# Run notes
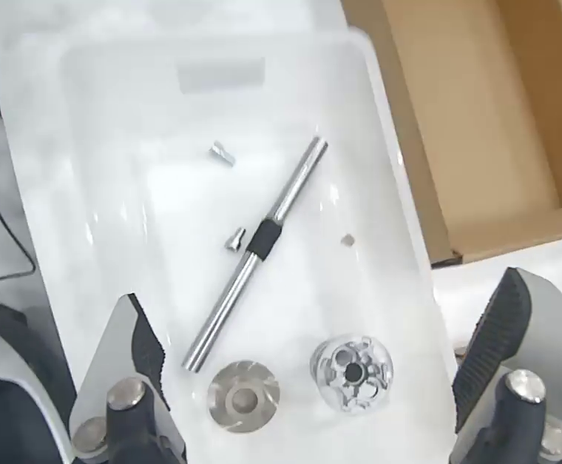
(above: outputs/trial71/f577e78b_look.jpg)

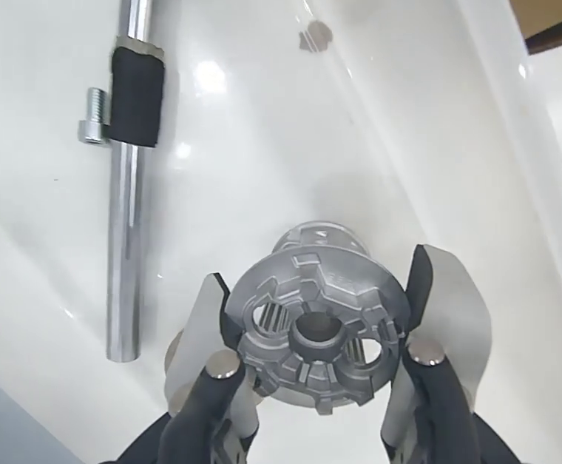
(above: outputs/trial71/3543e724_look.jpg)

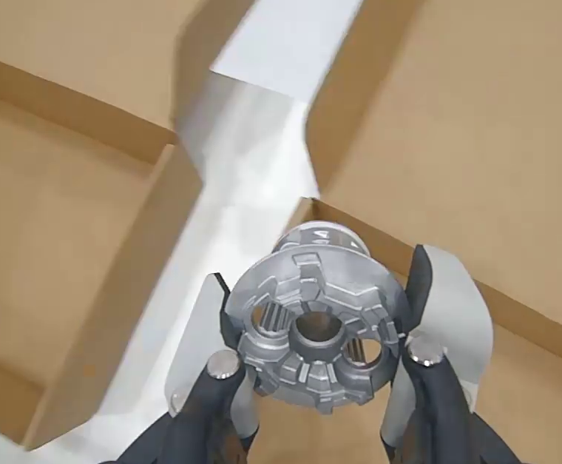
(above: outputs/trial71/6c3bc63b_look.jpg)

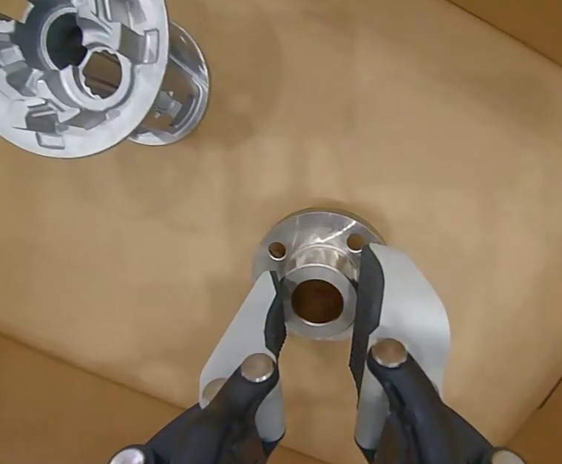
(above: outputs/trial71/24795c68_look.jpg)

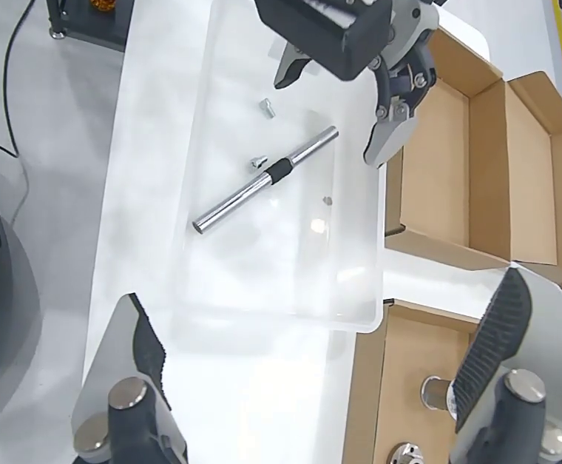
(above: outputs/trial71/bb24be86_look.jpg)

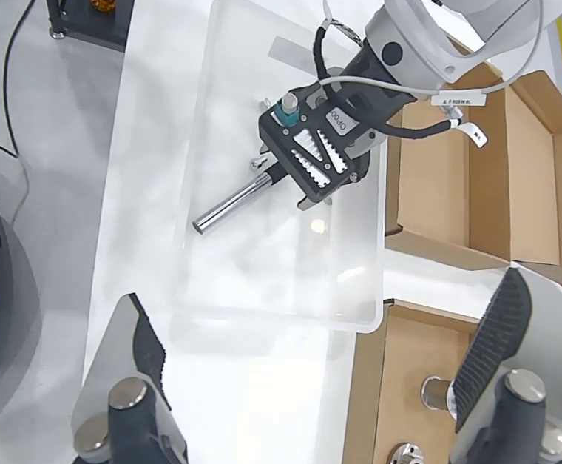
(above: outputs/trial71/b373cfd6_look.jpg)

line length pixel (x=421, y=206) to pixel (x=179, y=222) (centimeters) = 33
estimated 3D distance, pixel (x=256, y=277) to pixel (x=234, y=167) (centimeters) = 12
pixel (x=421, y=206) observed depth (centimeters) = 50
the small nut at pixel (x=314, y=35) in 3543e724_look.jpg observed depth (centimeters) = 15
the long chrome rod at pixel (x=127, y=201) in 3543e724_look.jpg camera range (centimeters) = 17
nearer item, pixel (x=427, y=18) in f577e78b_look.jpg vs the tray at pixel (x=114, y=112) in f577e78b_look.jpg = tray at pixel (x=114, y=112) in f577e78b_look.jpg
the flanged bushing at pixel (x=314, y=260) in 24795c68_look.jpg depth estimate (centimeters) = 13
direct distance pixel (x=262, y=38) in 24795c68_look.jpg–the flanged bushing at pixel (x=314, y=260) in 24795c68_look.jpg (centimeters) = 9
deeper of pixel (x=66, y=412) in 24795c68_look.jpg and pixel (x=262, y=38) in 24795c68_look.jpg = pixel (x=66, y=412) in 24795c68_look.jpg
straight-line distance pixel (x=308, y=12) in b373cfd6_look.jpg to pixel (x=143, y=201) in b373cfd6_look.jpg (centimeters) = 34
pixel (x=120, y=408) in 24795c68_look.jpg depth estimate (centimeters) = 18
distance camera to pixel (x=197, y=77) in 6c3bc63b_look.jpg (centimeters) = 27
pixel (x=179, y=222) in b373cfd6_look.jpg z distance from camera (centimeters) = 36
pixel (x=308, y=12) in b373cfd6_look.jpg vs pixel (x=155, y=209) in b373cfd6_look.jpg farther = pixel (x=308, y=12) in b373cfd6_look.jpg
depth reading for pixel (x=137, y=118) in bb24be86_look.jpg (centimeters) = 36
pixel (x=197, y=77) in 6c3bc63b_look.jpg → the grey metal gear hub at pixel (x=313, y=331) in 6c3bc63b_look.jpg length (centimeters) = 23
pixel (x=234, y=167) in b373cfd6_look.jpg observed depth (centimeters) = 40
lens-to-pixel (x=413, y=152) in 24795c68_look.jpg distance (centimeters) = 15
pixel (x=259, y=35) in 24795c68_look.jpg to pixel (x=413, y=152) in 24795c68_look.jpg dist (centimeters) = 8
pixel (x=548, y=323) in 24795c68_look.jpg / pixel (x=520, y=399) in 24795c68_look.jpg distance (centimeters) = 4
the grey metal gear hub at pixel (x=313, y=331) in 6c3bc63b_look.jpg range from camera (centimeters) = 12
